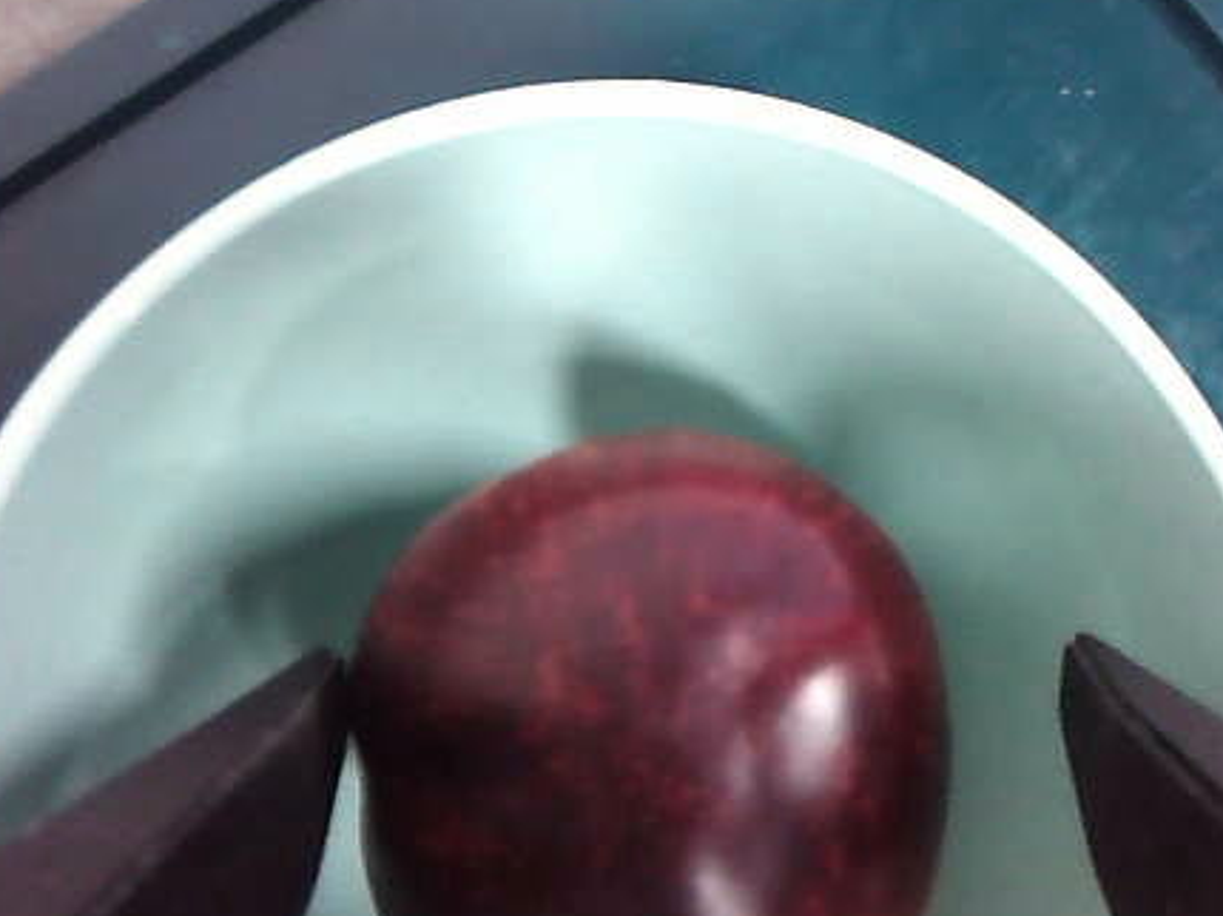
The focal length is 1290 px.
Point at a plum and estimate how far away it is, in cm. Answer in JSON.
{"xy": [649, 738], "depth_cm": 10.2}
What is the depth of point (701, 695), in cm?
10.3
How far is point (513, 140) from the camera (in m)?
0.122
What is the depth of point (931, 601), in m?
0.162
